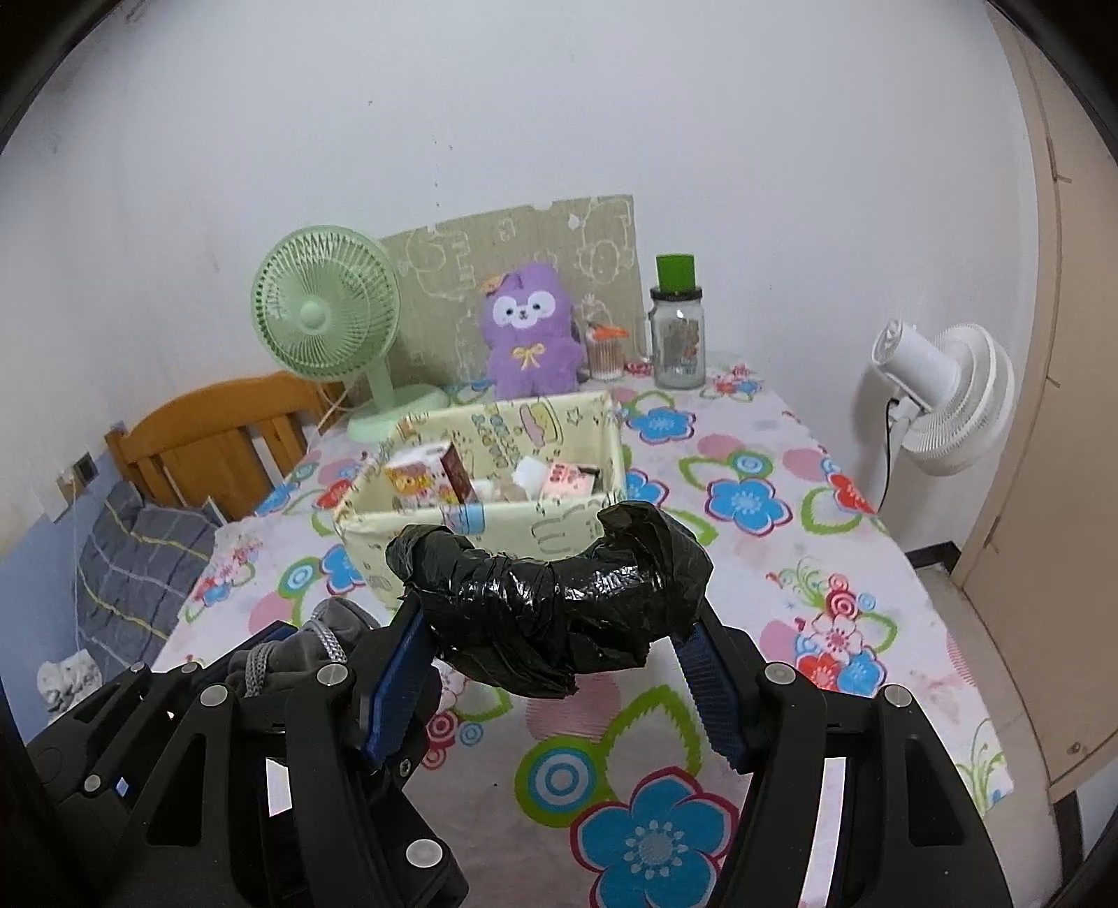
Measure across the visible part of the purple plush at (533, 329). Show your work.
Physical span ~ 13.3 cm
Edges: (484, 337), (573, 324)
Span in pixels = sqrt((573 - 484)**2 + (337 - 324)**2) = 90 px
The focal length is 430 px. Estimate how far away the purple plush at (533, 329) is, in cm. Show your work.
Depth = focal length * physical span / span in pixels = 430 * 13.3 / 90 = 63.5 cm
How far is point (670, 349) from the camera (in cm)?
55.3
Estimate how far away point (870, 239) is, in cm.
54.1
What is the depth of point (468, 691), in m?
0.255
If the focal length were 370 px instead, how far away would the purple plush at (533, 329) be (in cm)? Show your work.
Depth = focal length * physical span / span in pixels = 370 * 13.3 / 90 = 54.7 cm
